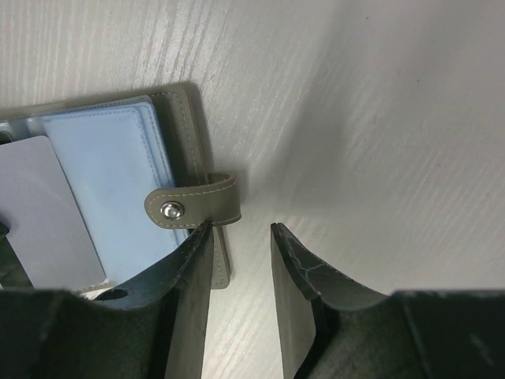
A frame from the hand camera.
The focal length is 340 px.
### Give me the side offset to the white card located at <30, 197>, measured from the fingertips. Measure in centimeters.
9.9cm left, more or less.

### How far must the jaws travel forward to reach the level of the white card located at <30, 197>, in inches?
0.6in from the fingertips.

